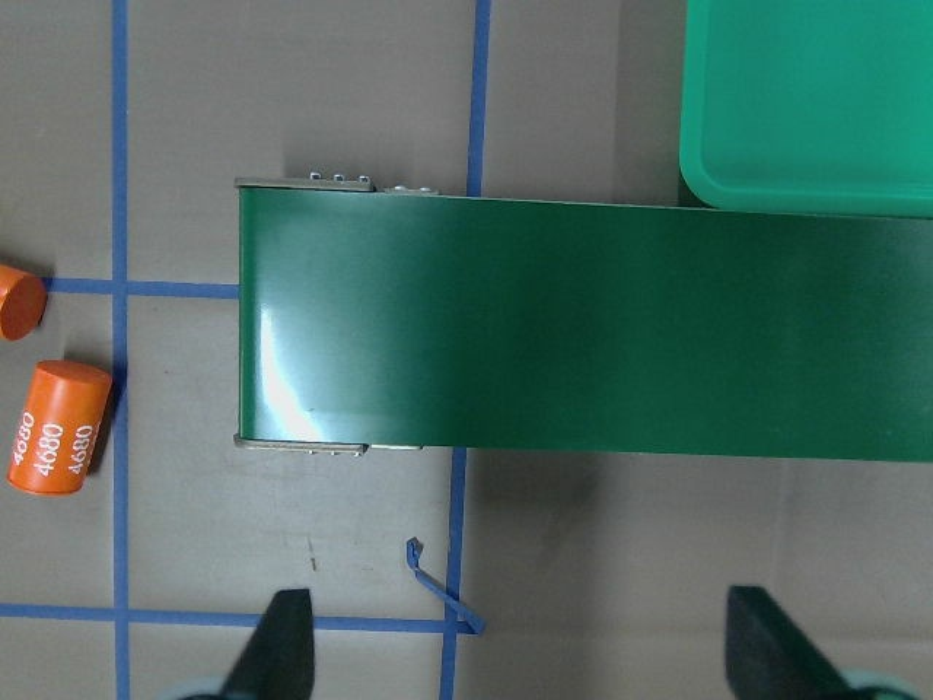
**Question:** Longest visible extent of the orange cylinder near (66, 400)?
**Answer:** 8.9 centimetres, roughly.

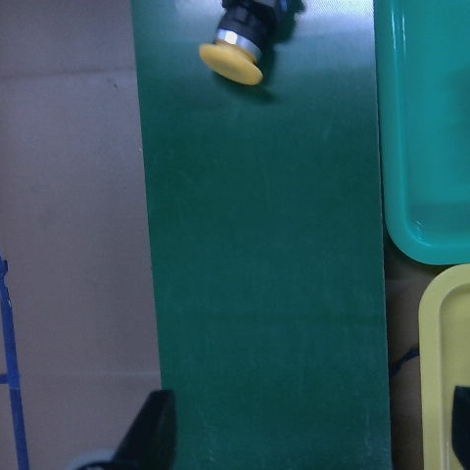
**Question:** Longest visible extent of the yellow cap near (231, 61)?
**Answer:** 3.9 centimetres, roughly.

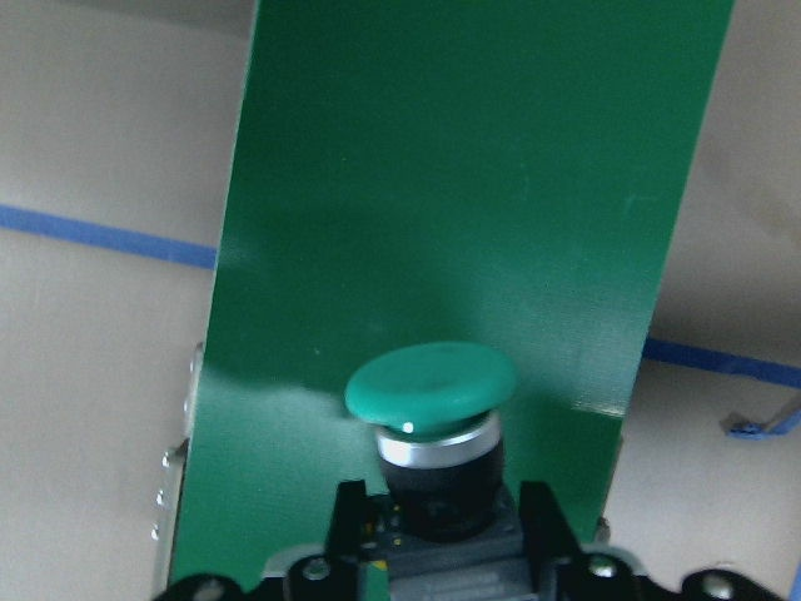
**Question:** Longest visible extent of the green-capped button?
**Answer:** 4.6 centimetres, roughly.

